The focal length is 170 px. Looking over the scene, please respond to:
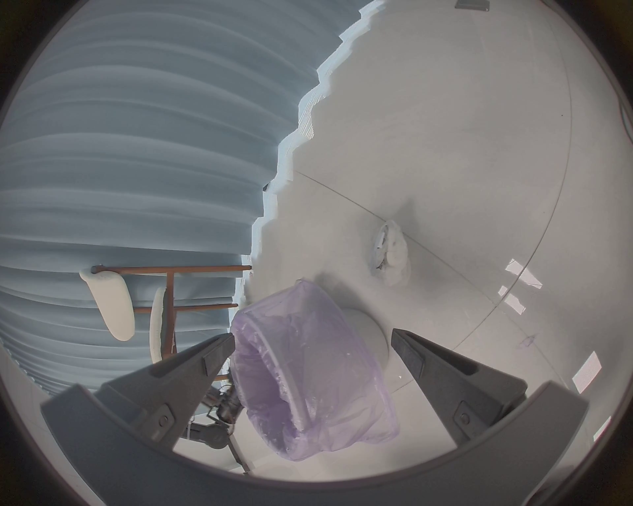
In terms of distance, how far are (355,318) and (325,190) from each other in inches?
12.99

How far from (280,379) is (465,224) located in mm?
328

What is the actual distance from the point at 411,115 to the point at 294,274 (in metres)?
0.522

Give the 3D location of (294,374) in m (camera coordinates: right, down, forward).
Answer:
(-0.022, 0.126, 0.155)

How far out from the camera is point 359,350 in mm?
204

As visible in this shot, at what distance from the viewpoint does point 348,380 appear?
0.561 ft

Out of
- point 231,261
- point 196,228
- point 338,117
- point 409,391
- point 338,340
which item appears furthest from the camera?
point 231,261

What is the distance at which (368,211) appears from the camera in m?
0.354

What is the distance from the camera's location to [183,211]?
1.793 ft

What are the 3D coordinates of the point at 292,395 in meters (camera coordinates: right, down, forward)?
(-0.023, 0.141, 0.138)

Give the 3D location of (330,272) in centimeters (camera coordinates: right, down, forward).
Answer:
(3.7, 4.9, 43.2)

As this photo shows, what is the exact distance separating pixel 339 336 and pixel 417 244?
0.204 metres

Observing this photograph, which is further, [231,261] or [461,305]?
[231,261]

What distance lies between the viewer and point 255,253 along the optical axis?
79.5 centimetres

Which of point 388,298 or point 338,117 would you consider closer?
point 388,298

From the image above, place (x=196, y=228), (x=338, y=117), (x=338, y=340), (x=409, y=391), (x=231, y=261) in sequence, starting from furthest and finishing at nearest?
1. (x=231, y=261)
2. (x=196, y=228)
3. (x=338, y=117)
4. (x=409, y=391)
5. (x=338, y=340)

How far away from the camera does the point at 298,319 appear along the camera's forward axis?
0.753ft

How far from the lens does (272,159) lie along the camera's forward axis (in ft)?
1.987

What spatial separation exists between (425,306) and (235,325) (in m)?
0.322

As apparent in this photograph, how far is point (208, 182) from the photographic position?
54.5 cm

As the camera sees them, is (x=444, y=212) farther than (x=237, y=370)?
No

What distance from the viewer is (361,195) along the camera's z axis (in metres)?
0.365

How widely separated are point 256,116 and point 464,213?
0.644 m
